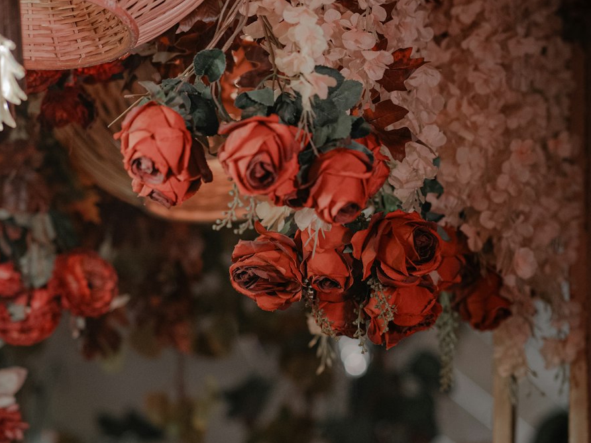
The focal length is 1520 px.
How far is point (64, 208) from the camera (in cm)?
166.1
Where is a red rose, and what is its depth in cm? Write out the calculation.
Pixel: (162, 155)
Edge pixels: (136, 108), (186, 198)
Size in pixels = √((186 - 136)² + (198 - 108)²) = 103 px
Physical size ≈ 7.5 cm
Distance = focal length × physical size / size in pixels = 1520 × 7.5 / 103 = 110.7 cm
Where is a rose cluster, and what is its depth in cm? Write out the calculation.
Pixel: (370, 278)
Edge pixels: (232, 265), (499, 289)
Size in pixels = √((499 - 232)² + (289 - 265)²) = 268 px
Physical size ≈ 20.6 cm
Distance = focal length × physical size / size in pixels = 1520 × 20.6 / 268 = 116.8 cm
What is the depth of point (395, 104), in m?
1.172
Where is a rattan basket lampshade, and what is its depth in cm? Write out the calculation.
Pixel: (111, 164)
Edge pixels: (69, 124), (218, 218)
Size in pixels = √((218 - 69)² + (218 - 124)²) = 176 px
Physical size ≈ 17.2 cm
Distance = focal length × physical size / size in pixels = 1520 × 17.2 / 176 = 148.5 cm
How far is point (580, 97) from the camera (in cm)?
160.1
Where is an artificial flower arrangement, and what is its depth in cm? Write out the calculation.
Pixel: (311, 202)
Edge pixels: (144, 86), (492, 327)
Size in pixels = √((492 - 144)² + (327 - 86)²) = 423 px
Physical size ≈ 31.6 cm
Distance = focal length × physical size / size in pixels = 1520 × 31.6 / 423 = 113.6 cm
